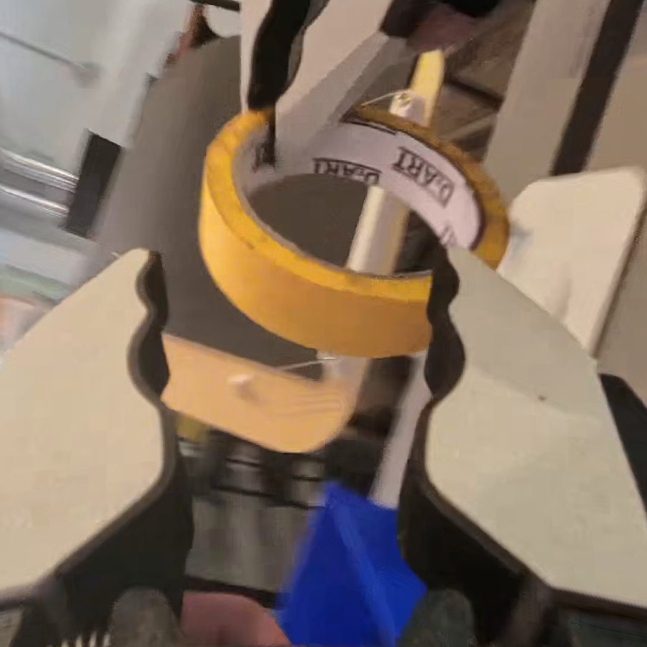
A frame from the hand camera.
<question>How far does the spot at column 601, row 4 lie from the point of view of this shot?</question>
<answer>Roughly 53.0 centimetres</answer>
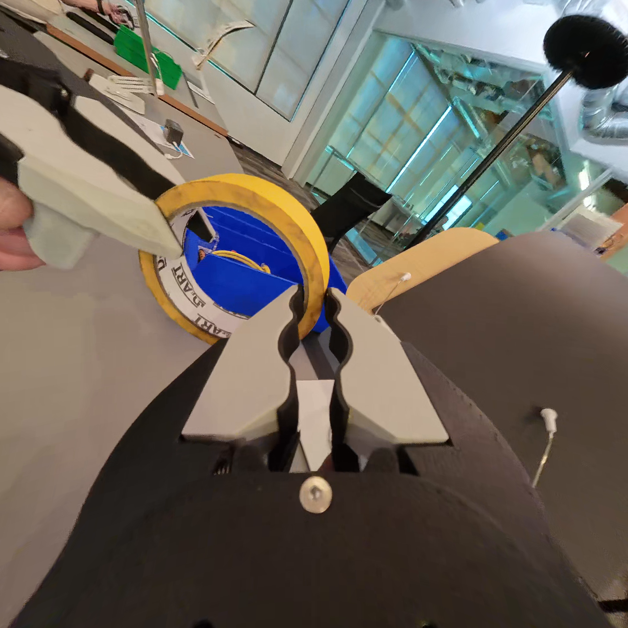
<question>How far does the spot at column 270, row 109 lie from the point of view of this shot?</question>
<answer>Roughly 430.3 centimetres</answer>
